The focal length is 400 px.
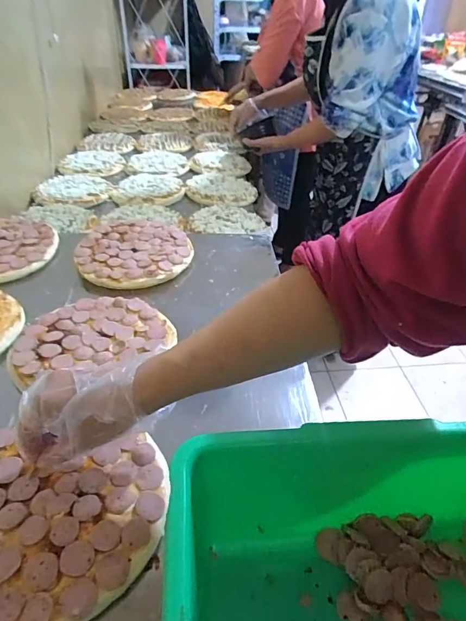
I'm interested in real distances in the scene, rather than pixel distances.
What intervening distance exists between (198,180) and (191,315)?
702 mm

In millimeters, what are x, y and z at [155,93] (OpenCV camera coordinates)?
(-459, -1280, 2381)

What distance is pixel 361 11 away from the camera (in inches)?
35.76

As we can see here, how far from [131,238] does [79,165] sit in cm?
73.4

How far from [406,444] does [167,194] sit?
3.160 feet

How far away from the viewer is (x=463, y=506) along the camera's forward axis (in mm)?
372

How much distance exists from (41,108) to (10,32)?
0.643 feet

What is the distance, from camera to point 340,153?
119.1 cm

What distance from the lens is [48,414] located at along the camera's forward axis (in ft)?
1.070

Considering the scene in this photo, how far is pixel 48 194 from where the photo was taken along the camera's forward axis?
1.127 meters

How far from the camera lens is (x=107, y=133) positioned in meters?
1.613

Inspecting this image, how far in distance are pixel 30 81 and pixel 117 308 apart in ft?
3.225

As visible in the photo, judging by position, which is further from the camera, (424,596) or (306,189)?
(306,189)

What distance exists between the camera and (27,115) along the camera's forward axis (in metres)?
1.222

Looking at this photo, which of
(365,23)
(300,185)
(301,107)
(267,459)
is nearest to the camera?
(267,459)

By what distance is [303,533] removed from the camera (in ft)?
1.127

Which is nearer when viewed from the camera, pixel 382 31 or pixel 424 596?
pixel 424 596

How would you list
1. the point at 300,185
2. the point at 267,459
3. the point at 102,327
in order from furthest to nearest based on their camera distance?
the point at 300,185, the point at 102,327, the point at 267,459

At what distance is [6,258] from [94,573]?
0.565 m

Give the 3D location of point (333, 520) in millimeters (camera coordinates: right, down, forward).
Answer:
(87, 180, 347)

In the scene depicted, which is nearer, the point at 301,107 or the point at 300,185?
the point at 301,107

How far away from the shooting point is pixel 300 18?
1400 millimetres

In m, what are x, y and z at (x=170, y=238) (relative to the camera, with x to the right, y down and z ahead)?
(-0.116, -0.136, 0.757)
